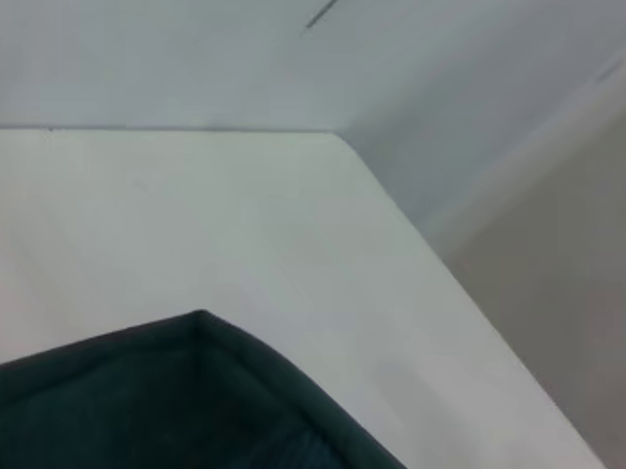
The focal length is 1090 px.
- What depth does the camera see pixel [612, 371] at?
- about 1531 millimetres
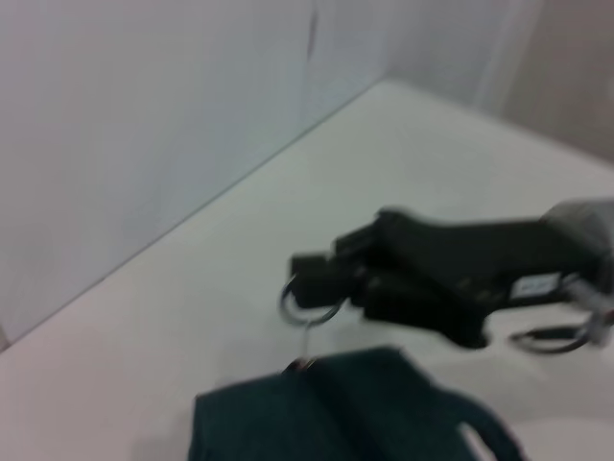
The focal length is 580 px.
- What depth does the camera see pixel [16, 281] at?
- about 410 millimetres
